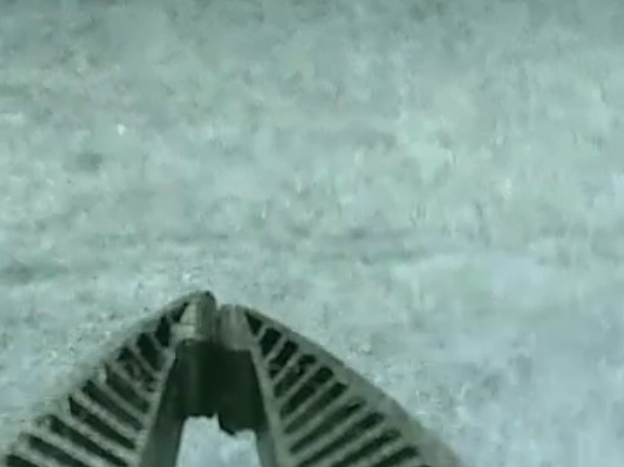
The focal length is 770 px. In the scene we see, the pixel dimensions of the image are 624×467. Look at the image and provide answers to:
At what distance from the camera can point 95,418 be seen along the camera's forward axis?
0.300ft

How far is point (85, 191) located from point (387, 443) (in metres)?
0.150

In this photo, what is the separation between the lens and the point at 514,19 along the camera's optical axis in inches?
10.85

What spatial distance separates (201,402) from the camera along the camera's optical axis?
0.111m

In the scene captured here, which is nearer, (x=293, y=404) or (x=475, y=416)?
(x=293, y=404)

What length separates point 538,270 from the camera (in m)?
0.224

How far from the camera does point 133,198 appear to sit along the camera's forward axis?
220 millimetres

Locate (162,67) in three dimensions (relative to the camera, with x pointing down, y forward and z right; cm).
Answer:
(-5.3, 24.5, -4.8)

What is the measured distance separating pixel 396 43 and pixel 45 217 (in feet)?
0.424

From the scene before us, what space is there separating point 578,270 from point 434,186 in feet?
0.154

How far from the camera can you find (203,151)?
0.230 m

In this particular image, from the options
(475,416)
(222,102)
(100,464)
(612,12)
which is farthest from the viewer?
(612,12)

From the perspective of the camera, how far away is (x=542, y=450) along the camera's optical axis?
198mm

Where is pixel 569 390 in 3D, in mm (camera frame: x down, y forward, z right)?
(40, 207, 66)

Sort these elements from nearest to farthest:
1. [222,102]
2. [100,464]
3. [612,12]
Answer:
[100,464], [222,102], [612,12]

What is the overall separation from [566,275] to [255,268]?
0.088 meters

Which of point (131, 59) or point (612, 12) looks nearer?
point (131, 59)

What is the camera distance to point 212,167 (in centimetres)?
22.8

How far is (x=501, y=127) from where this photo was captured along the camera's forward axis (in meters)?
0.249

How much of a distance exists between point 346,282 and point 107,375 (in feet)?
0.402

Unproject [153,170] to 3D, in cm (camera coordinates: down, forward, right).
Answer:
(-1.8, 22.5, -4.6)

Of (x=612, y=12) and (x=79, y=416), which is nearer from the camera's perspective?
(x=79, y=416)

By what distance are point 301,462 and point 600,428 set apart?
136 millimetres
